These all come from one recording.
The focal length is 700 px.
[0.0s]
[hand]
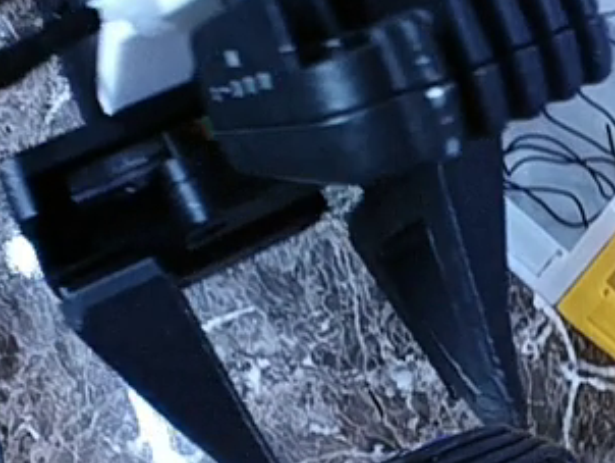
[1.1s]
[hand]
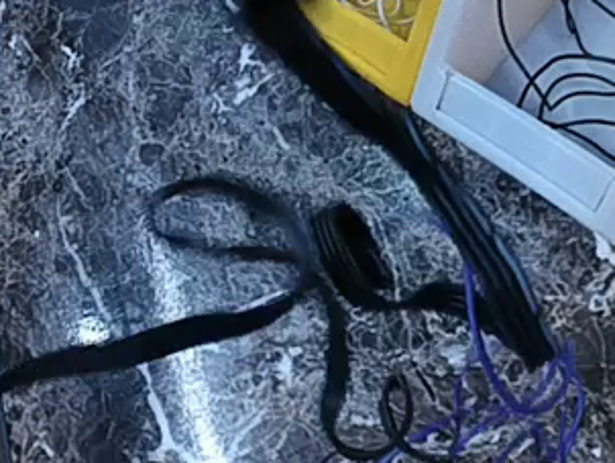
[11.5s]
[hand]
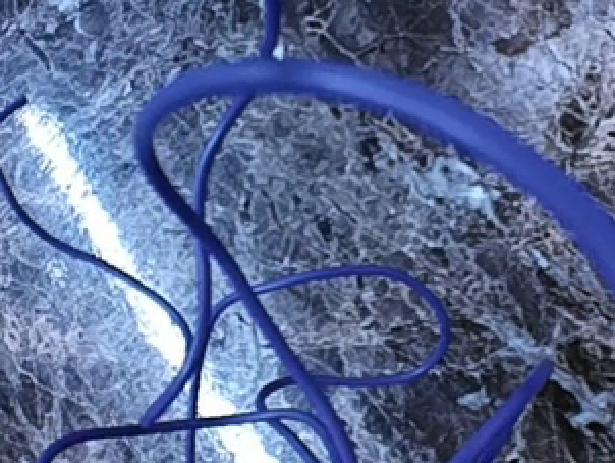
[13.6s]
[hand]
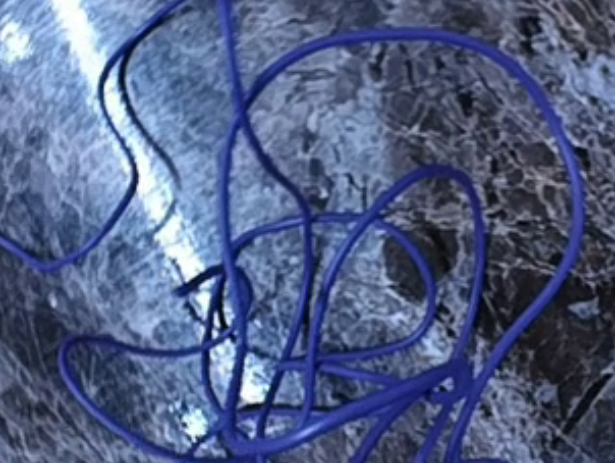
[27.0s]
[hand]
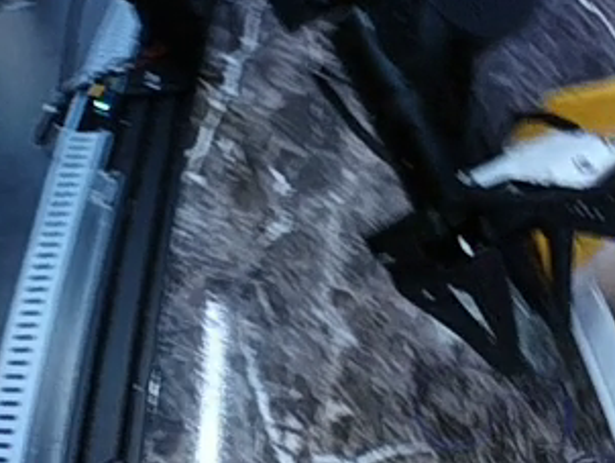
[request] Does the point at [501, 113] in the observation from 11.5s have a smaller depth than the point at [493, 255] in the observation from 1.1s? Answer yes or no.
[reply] Yes.
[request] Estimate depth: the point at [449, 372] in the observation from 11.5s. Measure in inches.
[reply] 5.8 inches.
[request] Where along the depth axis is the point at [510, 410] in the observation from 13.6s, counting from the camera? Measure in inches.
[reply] 5.8 inches.
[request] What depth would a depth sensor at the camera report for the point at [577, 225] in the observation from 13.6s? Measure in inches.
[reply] 5.4 inches.
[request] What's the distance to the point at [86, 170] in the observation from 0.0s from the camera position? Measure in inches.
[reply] 5.2 inches.
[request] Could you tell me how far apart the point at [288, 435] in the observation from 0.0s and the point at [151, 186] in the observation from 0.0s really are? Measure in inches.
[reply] 10.1 inches.
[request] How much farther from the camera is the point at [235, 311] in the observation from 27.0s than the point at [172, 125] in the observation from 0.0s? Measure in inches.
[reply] 14.1 inches.
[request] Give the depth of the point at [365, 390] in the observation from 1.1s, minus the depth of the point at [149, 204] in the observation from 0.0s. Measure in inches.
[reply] 7.0 inches.
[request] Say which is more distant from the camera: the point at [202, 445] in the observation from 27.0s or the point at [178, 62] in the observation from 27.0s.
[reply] The point at [178, 62] in the observation from 27.0s.
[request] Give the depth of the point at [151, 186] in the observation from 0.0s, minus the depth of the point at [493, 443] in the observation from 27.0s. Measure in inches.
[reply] -10.6 inches.
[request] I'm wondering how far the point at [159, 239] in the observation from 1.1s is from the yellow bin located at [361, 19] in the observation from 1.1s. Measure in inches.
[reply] 6.3 inches.
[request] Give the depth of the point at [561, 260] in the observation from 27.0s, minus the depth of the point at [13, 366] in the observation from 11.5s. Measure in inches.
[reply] 6.2 inches.
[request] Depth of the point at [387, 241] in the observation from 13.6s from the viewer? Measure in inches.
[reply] 5.9 inches.
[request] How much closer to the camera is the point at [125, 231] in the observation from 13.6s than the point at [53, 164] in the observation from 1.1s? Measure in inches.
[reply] 10.3 inches.
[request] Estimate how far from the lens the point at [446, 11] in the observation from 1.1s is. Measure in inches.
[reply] 11.6 inches.
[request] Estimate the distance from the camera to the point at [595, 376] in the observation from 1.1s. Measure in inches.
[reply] 11.2 inches.
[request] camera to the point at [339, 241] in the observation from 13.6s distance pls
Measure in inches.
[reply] 6.0 inches.
